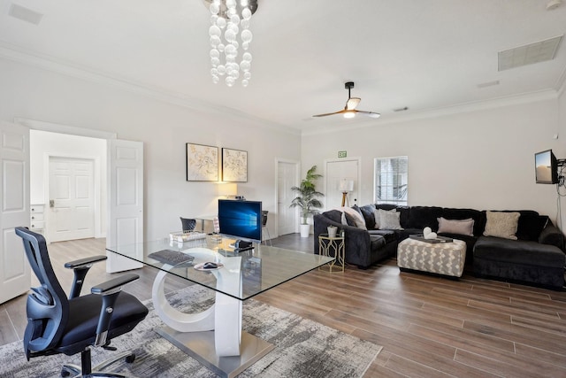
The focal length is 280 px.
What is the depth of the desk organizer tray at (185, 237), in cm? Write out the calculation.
Edge pixels: (169, 238), (207, 235)
Physical span ≈ 39.7 cm
Span in pixels = √((207 − 169)² + (238 − 235)²) = 38 px
Depth = focal length × physical span / span in pixels = 280 × 39.7 / 38 = 292.5 cm
